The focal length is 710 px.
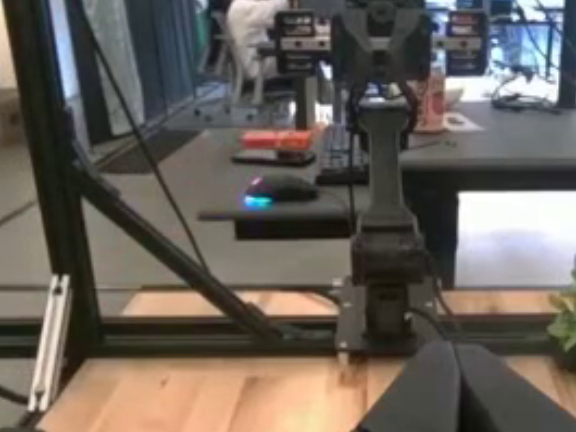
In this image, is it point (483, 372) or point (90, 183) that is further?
point (90, 183)

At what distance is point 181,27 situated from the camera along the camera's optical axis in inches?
215.94

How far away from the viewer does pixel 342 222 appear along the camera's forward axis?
113.4cm

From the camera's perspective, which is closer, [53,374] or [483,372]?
[483,372]

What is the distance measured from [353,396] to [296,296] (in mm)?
237

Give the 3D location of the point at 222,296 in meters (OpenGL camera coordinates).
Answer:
(-0.071, -0.093, -0.836)

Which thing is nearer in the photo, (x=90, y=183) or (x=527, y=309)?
(x=90, y=183)

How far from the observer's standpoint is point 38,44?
29.50 inches

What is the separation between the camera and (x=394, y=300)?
0.810 metres

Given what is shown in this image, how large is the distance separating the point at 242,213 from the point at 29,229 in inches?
115.53

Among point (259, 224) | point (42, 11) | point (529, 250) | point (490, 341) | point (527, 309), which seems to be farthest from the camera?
point (529, 250)

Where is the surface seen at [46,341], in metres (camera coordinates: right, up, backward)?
(-0.253, -0.136, -0.803)

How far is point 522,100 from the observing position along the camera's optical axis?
1567 mm

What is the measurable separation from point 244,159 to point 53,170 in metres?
0.666

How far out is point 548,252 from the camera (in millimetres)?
2931

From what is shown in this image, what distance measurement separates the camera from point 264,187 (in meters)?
1.210

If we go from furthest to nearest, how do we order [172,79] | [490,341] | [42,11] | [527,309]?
[172,79], [527,309], [490,341], [42,11]

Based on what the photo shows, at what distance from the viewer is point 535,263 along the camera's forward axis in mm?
2835

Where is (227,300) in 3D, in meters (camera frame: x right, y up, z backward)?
(-0.067, -0.098, -0.838)

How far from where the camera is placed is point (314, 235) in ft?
3.750

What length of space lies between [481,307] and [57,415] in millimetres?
505

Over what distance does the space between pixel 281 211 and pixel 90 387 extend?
44.4 cm

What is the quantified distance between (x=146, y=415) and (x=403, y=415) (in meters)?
0.710
